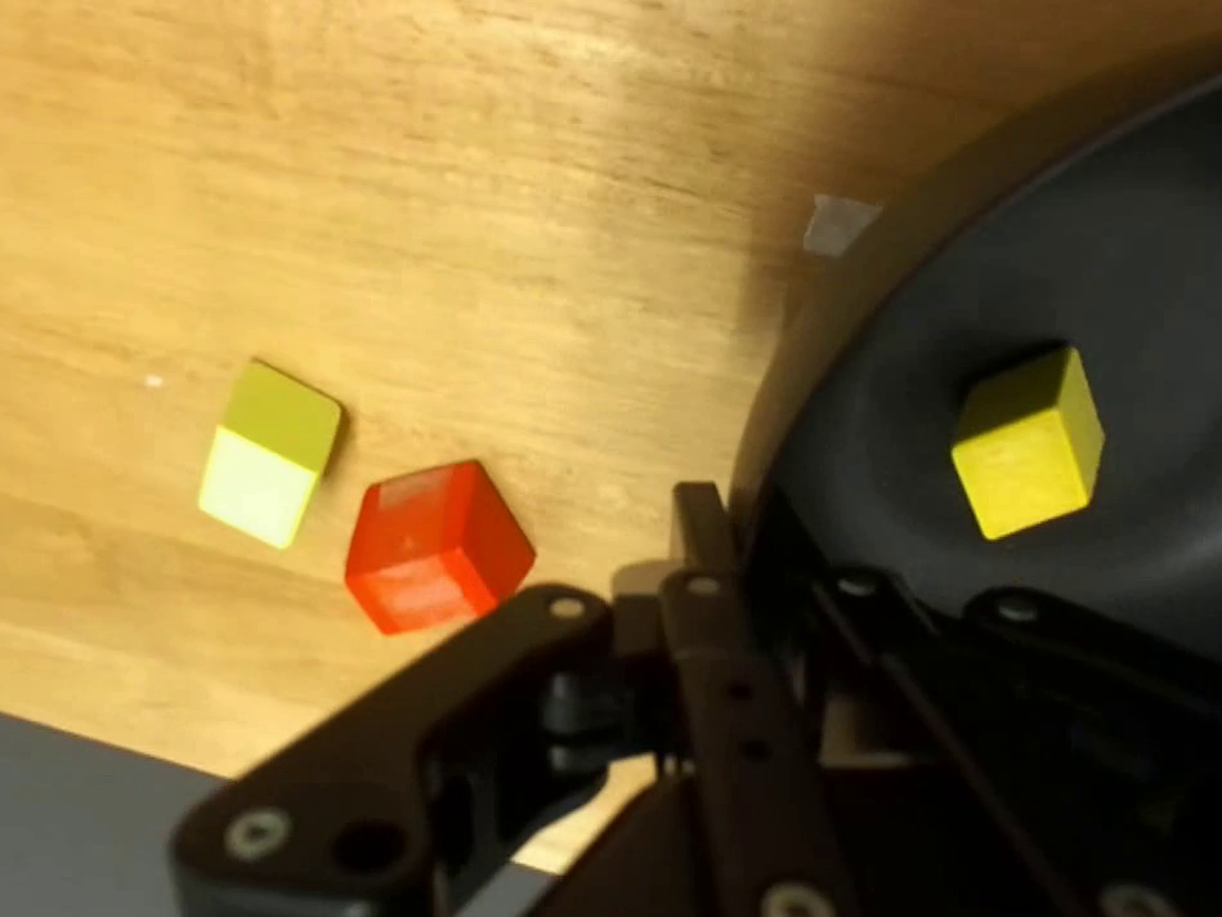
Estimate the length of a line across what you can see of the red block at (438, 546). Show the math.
Actual span ≈ 5.0 cm
Edges: (345, 570), (519, 526)
Span in pixels = √((519 − 345)² + (570 − 526)²) = 179 px
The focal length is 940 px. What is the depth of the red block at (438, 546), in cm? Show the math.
Depth = focal length × actual span ÷ span in pixels = 940 × 5.0 ÷ 179 = 26.3 cm
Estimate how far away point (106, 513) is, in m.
0.318
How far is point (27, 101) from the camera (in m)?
0.228
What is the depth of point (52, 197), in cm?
24.4
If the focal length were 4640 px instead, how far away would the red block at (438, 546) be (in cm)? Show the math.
Depth = focal length × actual span ÷ span in pixels = 4640 × 5.0 ÷ 179 = 129.6 cm
